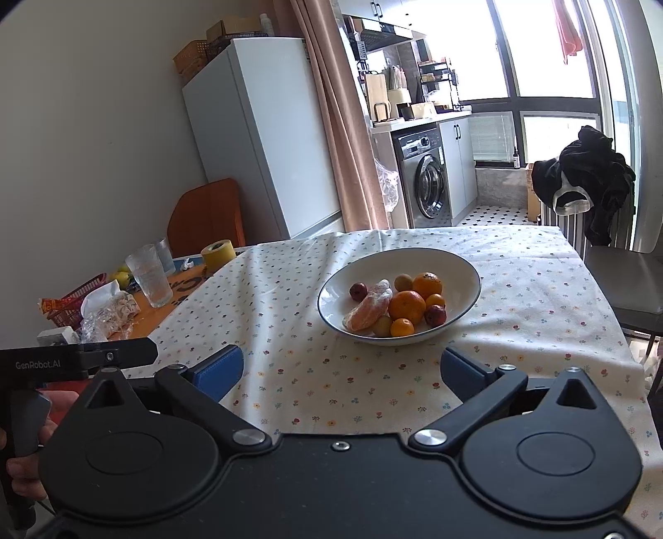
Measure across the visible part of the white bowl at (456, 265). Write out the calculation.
True span ~ 20.5 cm
Opposite edges: (319, 312), (480, 281)
Apparent span = sqrt((480 - 319)**2 + (312 - 281)**2) = 164 px
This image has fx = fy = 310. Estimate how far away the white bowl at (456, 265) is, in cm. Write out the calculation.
Depth = focal length * true span / apparent span = 310 * 20.5 / 164 = 38.8 cm
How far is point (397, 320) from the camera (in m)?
0.338
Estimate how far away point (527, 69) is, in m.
1.841
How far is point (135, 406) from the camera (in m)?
0.059
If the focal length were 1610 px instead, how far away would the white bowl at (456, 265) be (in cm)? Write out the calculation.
Depth = focal length * true span / apparent span = 1610 * 20.5 / 164 = 201.2 cm
